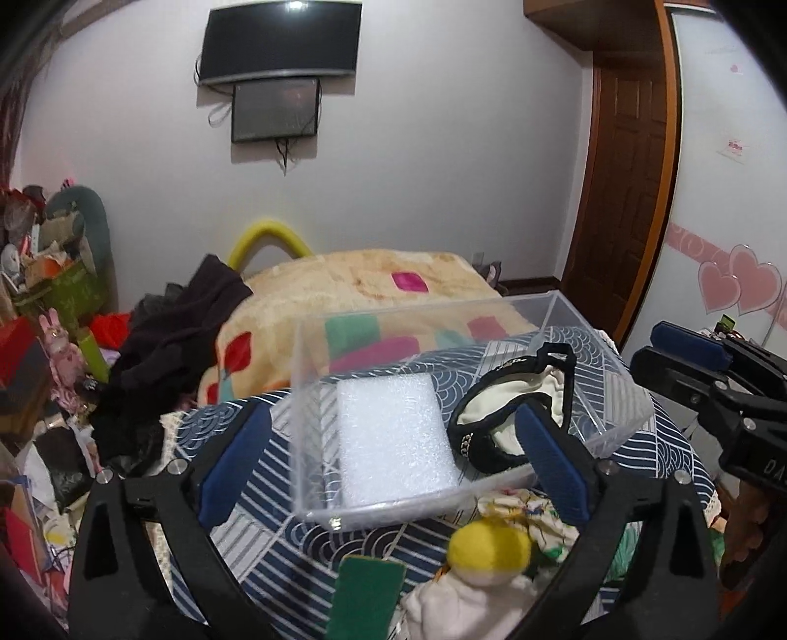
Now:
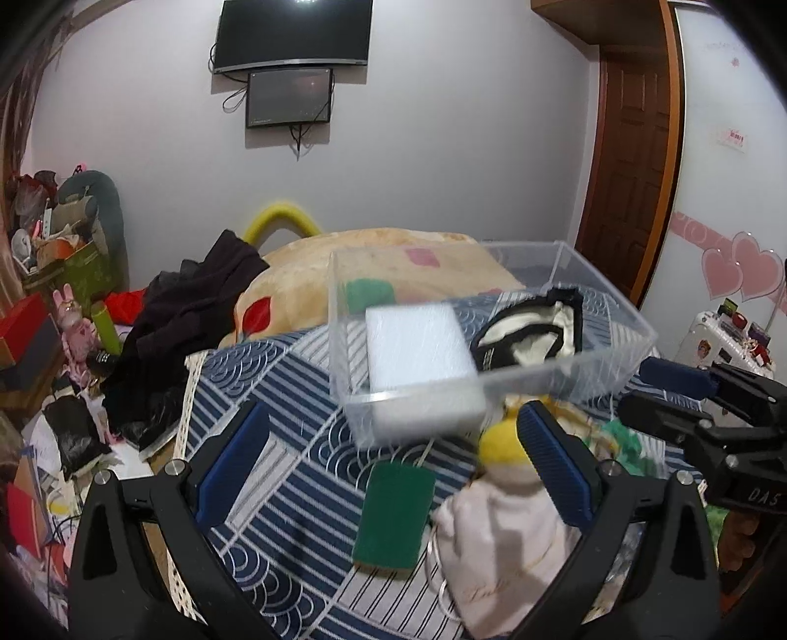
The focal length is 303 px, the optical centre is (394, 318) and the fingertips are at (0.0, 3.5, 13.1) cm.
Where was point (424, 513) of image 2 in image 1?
[393, 601]
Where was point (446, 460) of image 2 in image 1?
[419, 542]
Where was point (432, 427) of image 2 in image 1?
[403, 518]
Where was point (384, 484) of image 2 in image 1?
[353, 580]
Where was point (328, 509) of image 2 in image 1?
[303, 588]
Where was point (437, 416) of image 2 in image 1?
[407, 513]
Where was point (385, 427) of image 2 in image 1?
[355, 523]
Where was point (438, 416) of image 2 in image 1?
[408, 513]
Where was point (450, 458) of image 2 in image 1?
[423, 541]
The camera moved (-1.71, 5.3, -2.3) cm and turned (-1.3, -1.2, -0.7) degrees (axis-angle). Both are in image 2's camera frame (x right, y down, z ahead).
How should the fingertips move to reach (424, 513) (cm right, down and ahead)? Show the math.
In image 1: (393, 601)
Lens distortion: too large to triangulate
Depth by eye ≈ 13.8 cm
Right of the camera ≈ 1.6 cm
Down from the camera ≈ 10.5 cm
Offset = (right, down, depth) − fingertips = (1.6, 10.5, 13.8) − (0.0, 3.5, 13.1) = (1.6, 7.0, 0.7) cm
Between the fingers? no
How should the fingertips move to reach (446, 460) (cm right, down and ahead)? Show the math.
In image 1: (419, 542)
Lens distortion: too large to triangulate
Depth by eye ≈ 19.1 cm
Right of the camera ≈ 3.6 cm
Down from the camera ≈ 9.8 cm
Offset = (right, down, depth) − fingertips = (3.6, 9.8, 19.1) − (0.0, 3.5, 13.1) = (3.6, 6.3, 6.0) cm
Between the fingers? no
